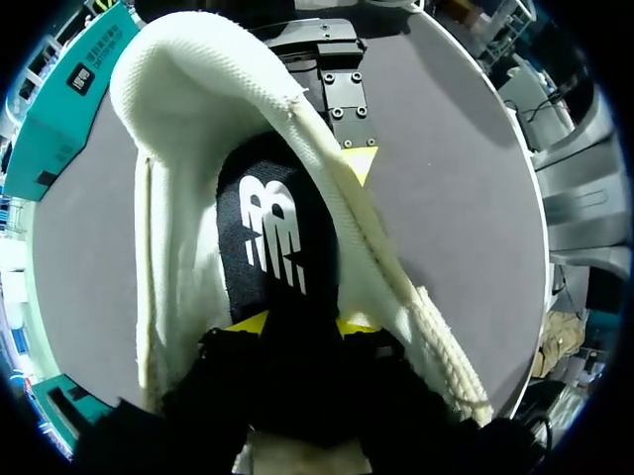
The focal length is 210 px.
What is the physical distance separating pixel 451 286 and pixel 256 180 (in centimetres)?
16.1

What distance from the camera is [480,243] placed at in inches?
5.57

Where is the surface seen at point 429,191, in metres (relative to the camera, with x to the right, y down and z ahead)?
(0.094, -0.036, 0.144)

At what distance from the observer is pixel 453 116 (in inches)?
5.95

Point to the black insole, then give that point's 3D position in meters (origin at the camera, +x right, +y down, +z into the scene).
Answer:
[273, 234], at (-0.018, -0.001, 0.102)

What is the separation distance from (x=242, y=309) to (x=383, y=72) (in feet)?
0.784

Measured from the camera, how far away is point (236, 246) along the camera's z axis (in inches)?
4.17

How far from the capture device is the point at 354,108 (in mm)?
85

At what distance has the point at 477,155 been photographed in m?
0.148

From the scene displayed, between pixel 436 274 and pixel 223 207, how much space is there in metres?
0.154

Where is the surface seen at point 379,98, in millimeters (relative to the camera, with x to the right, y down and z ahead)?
(62, -124, 150)

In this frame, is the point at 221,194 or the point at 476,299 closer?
the point at 221,194

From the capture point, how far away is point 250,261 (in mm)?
106

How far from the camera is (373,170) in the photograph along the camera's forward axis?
0.473 ft

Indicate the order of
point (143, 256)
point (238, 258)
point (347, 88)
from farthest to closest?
point (238, 258)
point (347, 88)
point (143, 256)

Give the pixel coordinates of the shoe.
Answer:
[184,198]

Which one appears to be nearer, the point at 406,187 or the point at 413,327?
the point at 413,327

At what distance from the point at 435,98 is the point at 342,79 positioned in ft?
0.487

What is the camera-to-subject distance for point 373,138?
85mm
